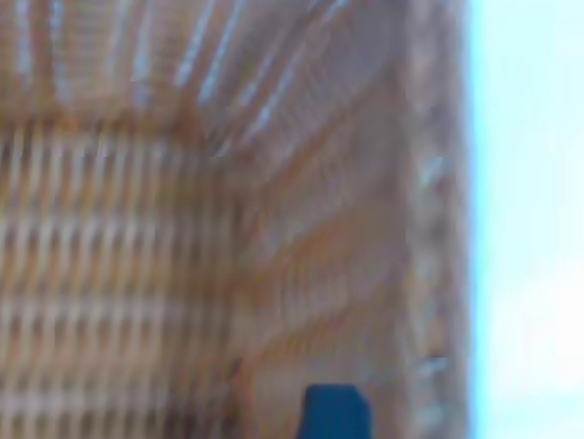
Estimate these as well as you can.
Where along the depth axis is point <155, 336>, counting from the camera? Answer in cm. Answer in a sentence.

It's about 33.3 centimeters away.

Less than 14 centimeters from the camera: is that where point <133, 373> is? True or false?

False

Depth estimate for point <85, 192>, please. Answer in cm. Tell me briefly.

34.1 centimeters or so.

